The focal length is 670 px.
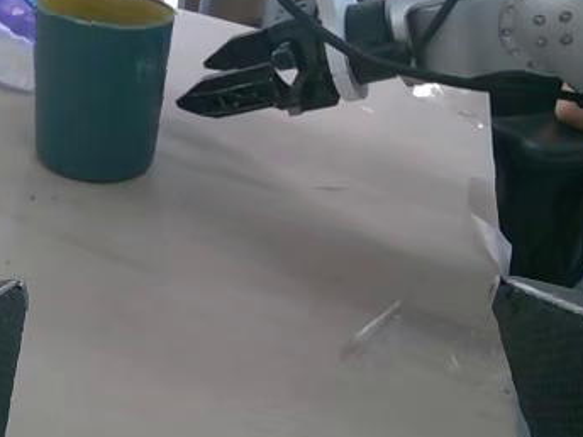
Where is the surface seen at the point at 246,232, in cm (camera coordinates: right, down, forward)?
(-2.5, 0.8, 36.7)

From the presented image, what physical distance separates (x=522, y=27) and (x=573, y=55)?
27 mm

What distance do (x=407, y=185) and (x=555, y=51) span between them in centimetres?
14.3

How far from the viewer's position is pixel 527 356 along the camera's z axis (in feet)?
0.317

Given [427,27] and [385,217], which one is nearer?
[427,27]

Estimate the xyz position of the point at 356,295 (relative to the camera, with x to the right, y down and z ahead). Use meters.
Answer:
(0.032, 0.039, 0.341)

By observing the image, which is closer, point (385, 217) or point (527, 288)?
point (527, 288)

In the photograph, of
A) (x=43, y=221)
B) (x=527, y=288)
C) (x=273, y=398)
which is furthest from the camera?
(x=43, y=221)

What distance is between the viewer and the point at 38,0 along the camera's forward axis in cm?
33.4

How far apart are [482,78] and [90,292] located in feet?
0.733

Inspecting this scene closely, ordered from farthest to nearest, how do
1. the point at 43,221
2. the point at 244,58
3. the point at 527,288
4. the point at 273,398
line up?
the point at 244,58, the point at 43,221, the point at 273,398, the point at 527,288

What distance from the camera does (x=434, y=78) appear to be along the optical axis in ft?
1.193

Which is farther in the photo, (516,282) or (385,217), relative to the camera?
(385,217)

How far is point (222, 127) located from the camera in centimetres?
47.8

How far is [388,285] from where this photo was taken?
0.355 metres

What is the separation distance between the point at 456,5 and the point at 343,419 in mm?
208

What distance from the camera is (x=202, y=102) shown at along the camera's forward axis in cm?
43.1

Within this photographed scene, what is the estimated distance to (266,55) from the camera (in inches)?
15.91

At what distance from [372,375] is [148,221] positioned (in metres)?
0.145

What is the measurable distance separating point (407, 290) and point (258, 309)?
0.086m

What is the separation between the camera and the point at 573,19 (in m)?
0.327

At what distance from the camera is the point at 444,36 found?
1.160 ft

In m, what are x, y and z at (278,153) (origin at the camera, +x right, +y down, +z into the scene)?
(-0.010, -0.044, 0.461)
